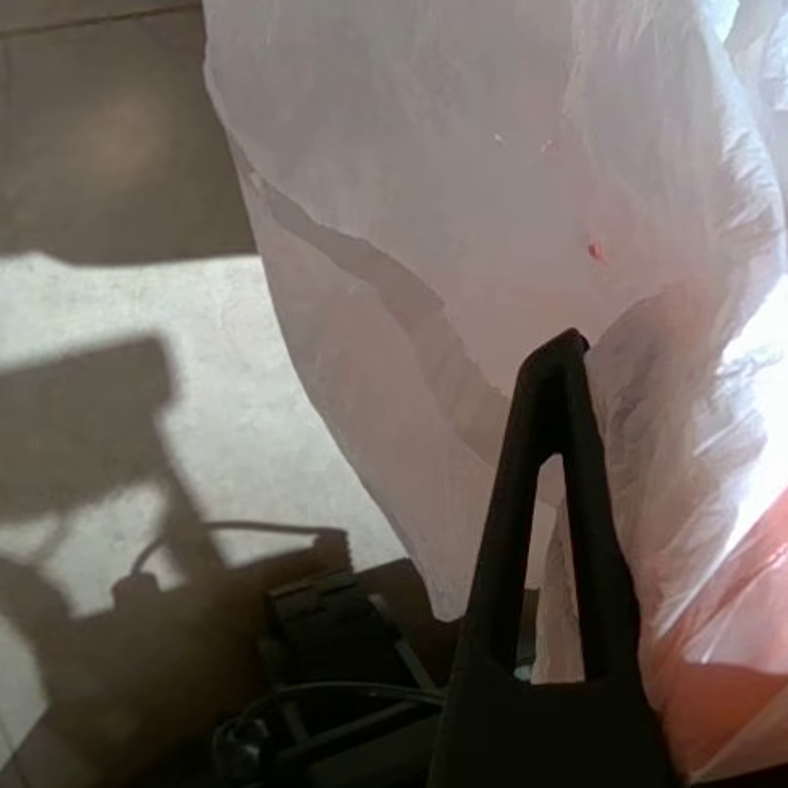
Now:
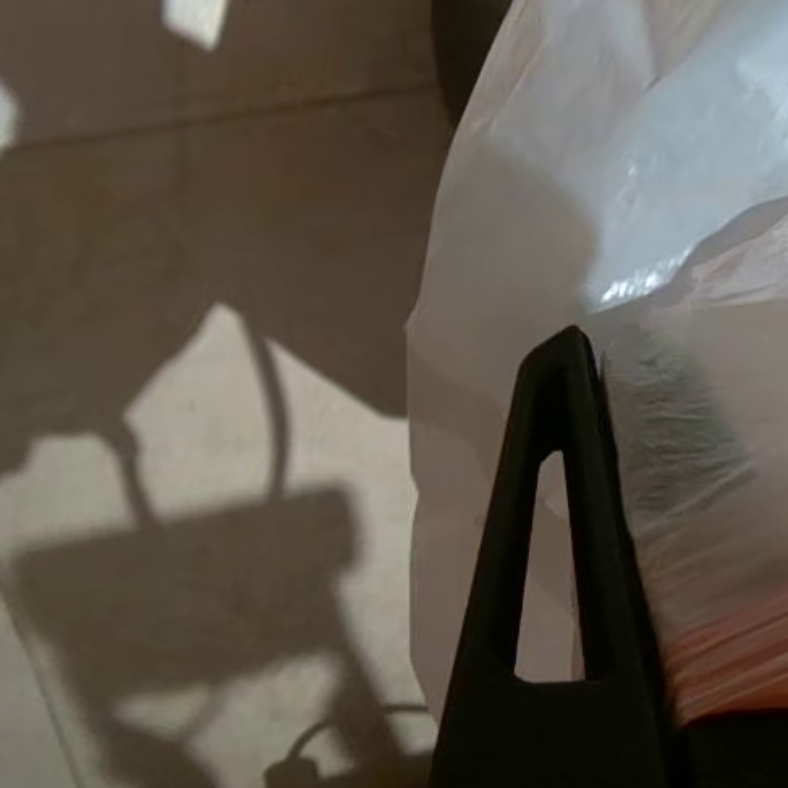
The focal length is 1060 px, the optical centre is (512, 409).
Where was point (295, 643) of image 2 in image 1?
[129, 472]
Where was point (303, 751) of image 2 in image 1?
[143, 567]
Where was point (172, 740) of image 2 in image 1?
[28, 563]
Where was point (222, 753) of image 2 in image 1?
[72, 571]
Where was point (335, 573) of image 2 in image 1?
[159, 409]
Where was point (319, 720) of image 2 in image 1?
[155, 539]
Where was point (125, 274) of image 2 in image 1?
out of view
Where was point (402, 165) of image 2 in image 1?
[188, 67]
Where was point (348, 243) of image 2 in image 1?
[149, 130]
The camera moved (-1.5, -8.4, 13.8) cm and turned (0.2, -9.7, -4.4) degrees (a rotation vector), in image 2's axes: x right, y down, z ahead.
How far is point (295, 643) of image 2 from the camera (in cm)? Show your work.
Match in image 1: (129, 472)
Lens distortion: small
Without the rotation = (129, 472) rotated by (-0.2, 9.7, 4.4) degrees = (318, 451)
Shift in y = 451 − 643 = -192 px
Pixels from centre = 451 − 409 = 42 px
Depth = (focal length × move down − pixels from centre × move ahead) / shift = (1060 × (-8.4) − 42 × 13.8) / (-192) = (-8904 − 579.6) / (-192) = -9483.6 / (-192) = 49.4 cm
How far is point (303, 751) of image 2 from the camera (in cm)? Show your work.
Match in image 1: (143, 567)
Lens distortion: small
Without the rotation = (143, 567) rotated by (-0.2, 9.7, 4.4) degrees = (324, 543)
Shift in y = 543 − 751 = -208 px
Pixels from centre = 543 − 409 = 134 px
Depth = (focal length × move down − pixels from centre × move ahead) / shift = (1060 × (-8.4) − 134 × 13.8) / (-208) = (-8904 − 1849.2) / (-208) = -10753.2 / (-208) = 51.7 cm
